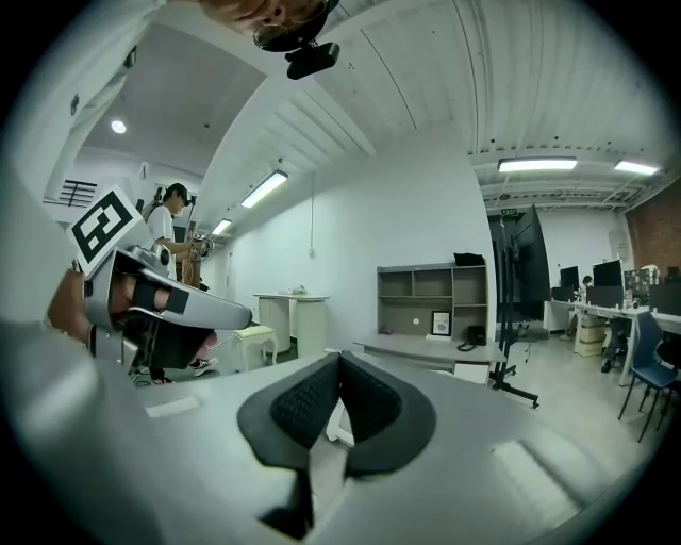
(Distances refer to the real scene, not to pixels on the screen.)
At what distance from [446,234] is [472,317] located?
710mm

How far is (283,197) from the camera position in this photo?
8.855ft

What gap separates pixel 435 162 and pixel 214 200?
3.797 metres

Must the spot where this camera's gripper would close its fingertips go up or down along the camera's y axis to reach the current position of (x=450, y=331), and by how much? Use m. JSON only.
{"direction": "down", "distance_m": 0.420}

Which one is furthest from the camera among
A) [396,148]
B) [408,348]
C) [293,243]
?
[293,243]

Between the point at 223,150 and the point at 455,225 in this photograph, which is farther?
the point at 223,150

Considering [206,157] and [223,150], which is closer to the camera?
[223,150]

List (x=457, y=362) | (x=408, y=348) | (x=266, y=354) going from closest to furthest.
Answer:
(x=457, y=362), (x=408, y=348), (x=266, y=354)

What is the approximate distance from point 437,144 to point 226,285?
5.660 m

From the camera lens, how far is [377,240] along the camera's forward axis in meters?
1.580

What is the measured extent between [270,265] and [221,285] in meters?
3.264

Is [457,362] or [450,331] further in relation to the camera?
[450,331]

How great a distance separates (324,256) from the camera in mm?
1997

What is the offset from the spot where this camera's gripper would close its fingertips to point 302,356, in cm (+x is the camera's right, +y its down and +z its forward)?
(-35.9, 77.1, 136.2)

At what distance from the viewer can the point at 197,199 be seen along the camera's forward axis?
2.445m

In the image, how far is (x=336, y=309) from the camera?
181.7 cm

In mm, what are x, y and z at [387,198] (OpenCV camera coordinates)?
(496, -766, 1536)

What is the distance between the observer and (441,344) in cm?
98.3

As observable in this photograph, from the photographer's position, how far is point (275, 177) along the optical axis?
5.948 ft

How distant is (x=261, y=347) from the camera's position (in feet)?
6.088

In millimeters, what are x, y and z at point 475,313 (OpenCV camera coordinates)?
(1052, 317, 1015)

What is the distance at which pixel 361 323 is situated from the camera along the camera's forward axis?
1619mm

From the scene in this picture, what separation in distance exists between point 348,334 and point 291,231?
1.760 meters

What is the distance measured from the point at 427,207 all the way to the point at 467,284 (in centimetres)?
76.0

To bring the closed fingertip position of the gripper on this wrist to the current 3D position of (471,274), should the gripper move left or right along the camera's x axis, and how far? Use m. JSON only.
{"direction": "right", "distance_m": 1.046}

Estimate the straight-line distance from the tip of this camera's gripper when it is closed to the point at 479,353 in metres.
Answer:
1.138

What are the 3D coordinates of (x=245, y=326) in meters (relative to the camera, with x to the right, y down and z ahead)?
(-0.086, 0.049, 0.130)
